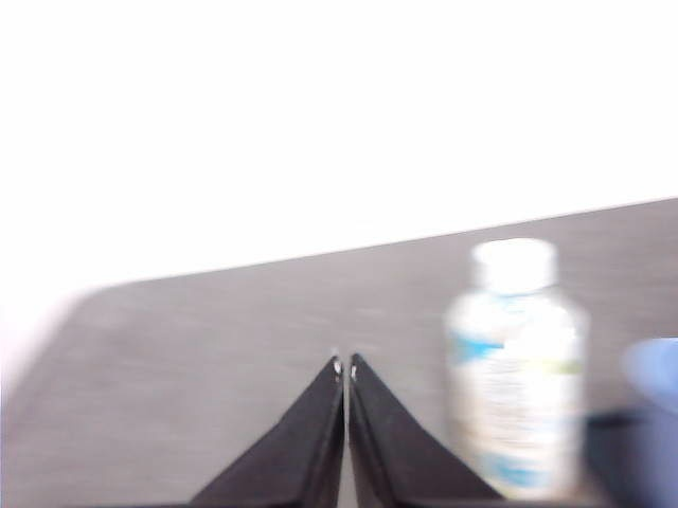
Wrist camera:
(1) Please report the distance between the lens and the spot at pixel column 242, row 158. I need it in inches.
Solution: 26.7 inches
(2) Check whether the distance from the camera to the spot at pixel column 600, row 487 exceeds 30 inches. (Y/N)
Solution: N
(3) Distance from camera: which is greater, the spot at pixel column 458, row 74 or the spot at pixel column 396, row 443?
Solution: the spot at pixel column 458, row 74
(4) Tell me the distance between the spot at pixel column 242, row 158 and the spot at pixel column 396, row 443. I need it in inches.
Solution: 25.2 inches
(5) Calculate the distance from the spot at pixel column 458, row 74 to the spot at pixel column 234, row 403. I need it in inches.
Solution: 20.2 inches
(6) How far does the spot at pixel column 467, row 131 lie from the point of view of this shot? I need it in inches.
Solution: 27.7 inches
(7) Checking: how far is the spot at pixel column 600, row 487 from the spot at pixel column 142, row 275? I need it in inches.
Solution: 24.9 inches
